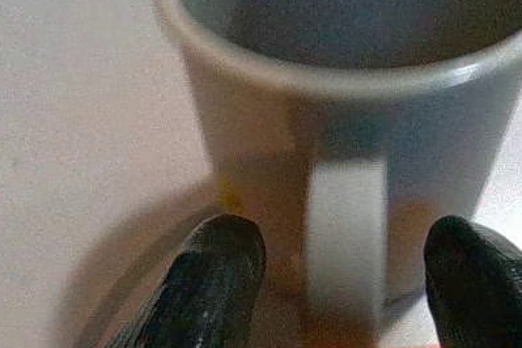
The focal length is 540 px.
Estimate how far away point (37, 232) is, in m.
0.17
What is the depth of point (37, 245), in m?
0.17
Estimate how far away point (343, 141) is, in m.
0.09
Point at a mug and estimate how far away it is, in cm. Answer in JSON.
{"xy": [318, 128], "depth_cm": 9.5}
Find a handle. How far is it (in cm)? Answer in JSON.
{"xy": [344, 246], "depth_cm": 8.3}
